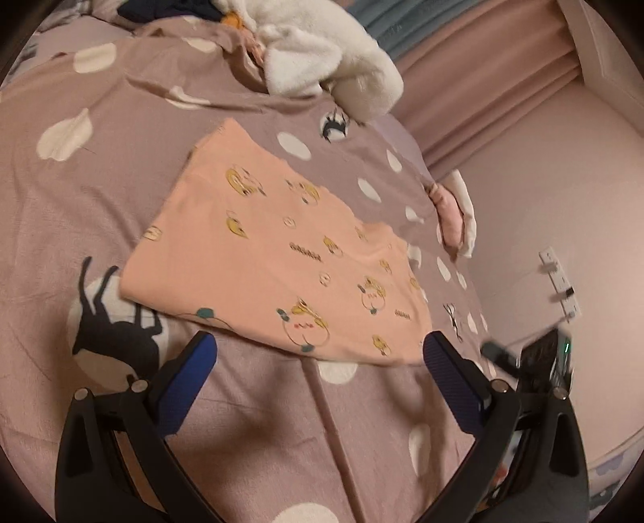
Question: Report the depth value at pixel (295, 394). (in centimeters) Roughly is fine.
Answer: 15 cm

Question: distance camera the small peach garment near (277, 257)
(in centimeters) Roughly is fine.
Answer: 19 cm

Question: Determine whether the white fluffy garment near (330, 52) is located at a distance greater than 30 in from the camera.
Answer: No

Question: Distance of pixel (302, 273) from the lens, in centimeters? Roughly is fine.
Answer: 20 cm

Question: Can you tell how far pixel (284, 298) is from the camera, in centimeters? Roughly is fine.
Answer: 17 cm

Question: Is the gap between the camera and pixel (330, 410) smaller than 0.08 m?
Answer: No

